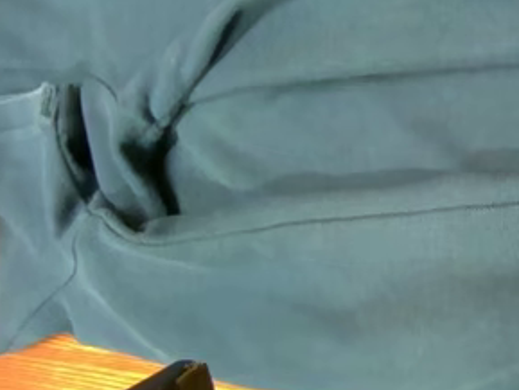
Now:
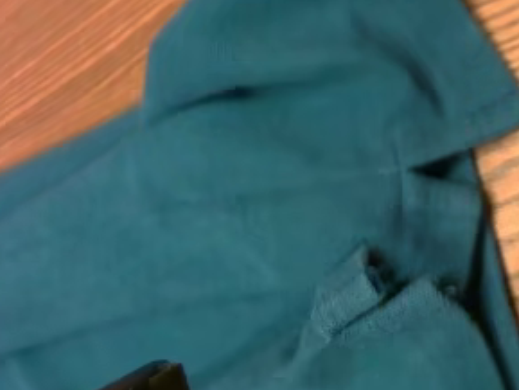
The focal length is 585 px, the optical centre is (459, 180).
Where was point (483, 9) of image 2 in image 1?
out of view
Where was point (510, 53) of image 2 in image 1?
out of view
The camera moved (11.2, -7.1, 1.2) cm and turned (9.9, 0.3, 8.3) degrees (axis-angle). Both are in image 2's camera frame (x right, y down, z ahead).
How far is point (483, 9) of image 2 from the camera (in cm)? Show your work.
In image 1: out of view, so can't triangulate
Depth by eye: about 19.1 cm
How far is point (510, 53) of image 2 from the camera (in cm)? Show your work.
In image 1: out of view, so can't triangulate
Depth by eye: about 18.6 cm
